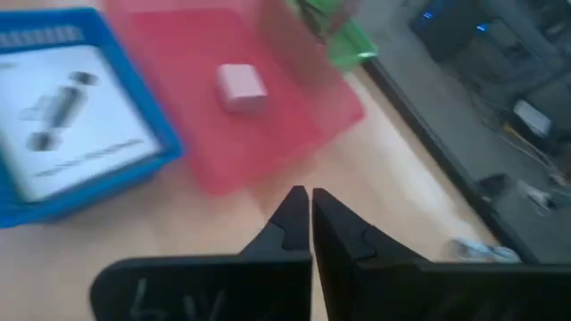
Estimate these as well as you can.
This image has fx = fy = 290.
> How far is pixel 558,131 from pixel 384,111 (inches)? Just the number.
125.6
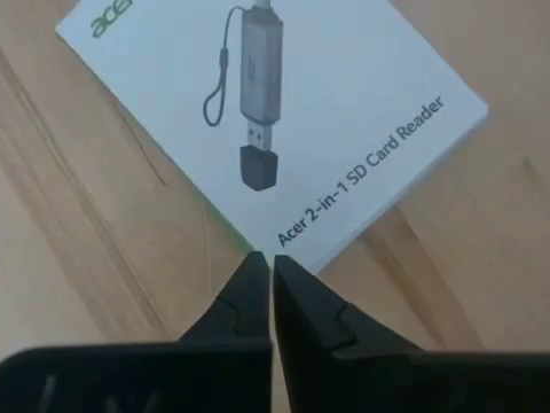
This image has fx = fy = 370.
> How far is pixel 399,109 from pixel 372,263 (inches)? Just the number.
2.2
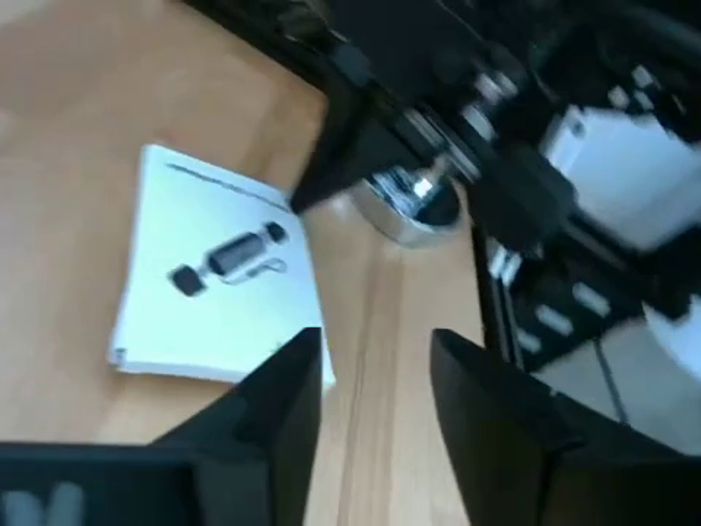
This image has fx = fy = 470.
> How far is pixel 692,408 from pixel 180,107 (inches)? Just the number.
106.4
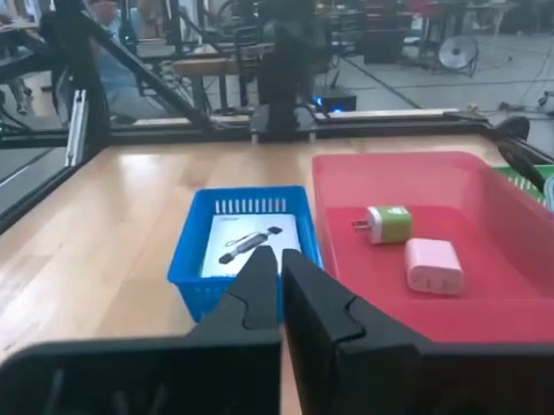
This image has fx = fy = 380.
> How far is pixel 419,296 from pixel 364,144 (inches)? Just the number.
15.9
